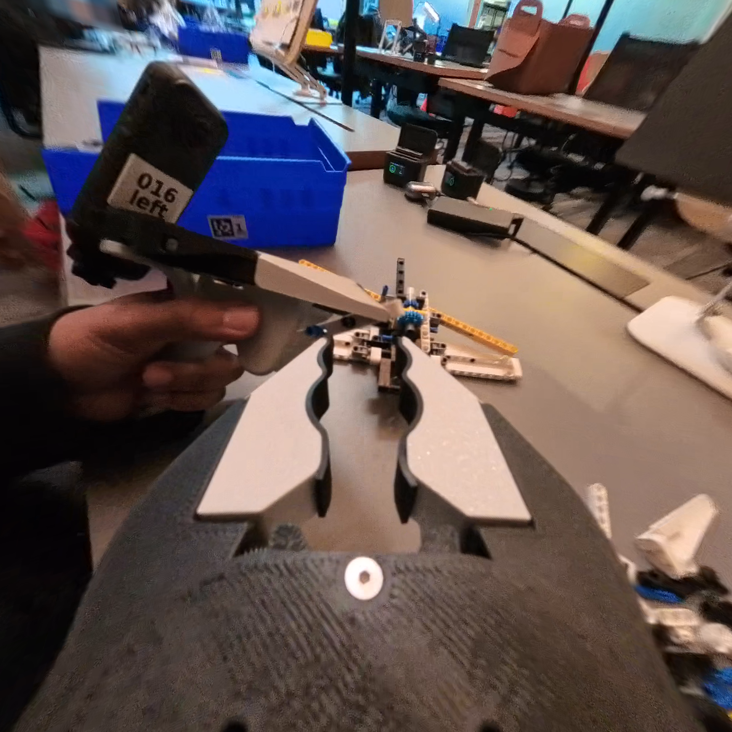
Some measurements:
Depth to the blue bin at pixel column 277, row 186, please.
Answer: 0.341 m
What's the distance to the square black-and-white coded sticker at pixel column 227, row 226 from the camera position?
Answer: 0.361 m
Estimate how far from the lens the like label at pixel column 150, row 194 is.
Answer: 0.179 m
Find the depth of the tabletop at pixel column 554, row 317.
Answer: 0.373 m
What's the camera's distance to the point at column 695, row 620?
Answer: 0.174 m
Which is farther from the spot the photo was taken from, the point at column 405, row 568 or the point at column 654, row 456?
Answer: the point at column 654, row 456
